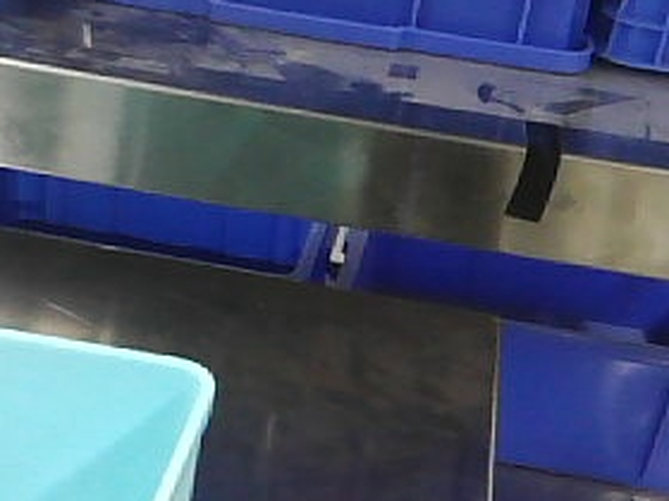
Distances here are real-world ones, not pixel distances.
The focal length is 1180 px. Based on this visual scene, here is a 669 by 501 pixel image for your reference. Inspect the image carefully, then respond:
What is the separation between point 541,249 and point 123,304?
217mm

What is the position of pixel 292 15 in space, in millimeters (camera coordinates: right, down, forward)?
(-26, -144, 739)

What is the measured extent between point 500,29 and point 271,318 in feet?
0.82

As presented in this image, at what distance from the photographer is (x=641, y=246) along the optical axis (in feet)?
1.94

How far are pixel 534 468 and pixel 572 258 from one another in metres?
0.65

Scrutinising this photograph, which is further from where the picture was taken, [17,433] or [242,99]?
[242,99]

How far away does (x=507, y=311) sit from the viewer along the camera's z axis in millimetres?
1345

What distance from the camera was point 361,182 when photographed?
59.8 centimetres

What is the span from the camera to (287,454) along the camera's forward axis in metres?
0.52

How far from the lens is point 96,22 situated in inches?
27.35

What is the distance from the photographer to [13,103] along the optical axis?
1.989 feet

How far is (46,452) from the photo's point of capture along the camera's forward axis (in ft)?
1.33

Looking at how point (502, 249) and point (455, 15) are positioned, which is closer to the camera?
point (502, 249)

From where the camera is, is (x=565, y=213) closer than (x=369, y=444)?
No

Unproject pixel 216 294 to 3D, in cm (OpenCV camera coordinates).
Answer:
(-6.3, 2.4, 63.0)

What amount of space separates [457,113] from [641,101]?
13.7cm

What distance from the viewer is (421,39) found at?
0.74m

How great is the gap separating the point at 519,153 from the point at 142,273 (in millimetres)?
214

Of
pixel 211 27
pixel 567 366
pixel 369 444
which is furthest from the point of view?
pixel 567 366

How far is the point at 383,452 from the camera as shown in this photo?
52.3 cm

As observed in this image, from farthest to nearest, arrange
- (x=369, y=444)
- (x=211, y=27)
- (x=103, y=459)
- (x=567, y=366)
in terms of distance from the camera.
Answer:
1. (x=567, y=366)
2. (x=211, y=27)
3. (x=369, y=444)
4. (x=103, y=459)

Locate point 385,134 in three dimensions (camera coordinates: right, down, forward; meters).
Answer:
(0.025, -0.057, 0.585)

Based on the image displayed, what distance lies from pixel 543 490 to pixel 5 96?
76.7 cm
